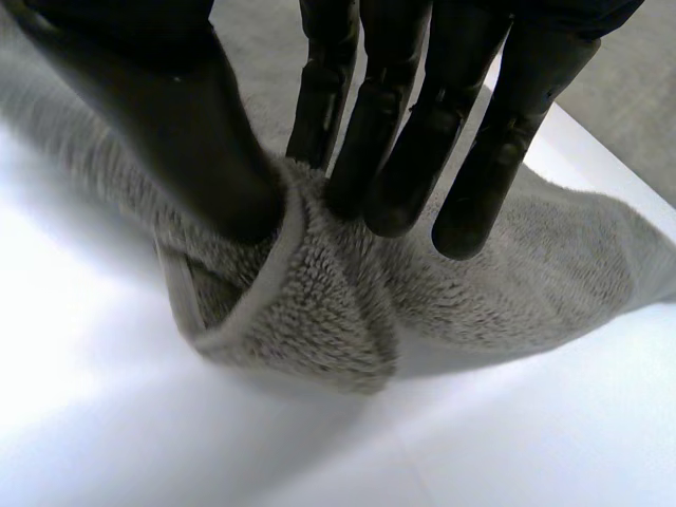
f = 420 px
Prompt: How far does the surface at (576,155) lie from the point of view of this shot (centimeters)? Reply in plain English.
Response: 49.3 centimetres, roughly.

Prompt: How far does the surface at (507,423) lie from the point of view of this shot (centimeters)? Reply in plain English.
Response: 18.6 centimetres, roughly.

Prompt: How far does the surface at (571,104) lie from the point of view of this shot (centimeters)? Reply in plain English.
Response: 59.6 centimetres, roughly.

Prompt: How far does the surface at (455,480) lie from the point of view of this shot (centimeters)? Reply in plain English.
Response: 16.1 centimetres, roughly.

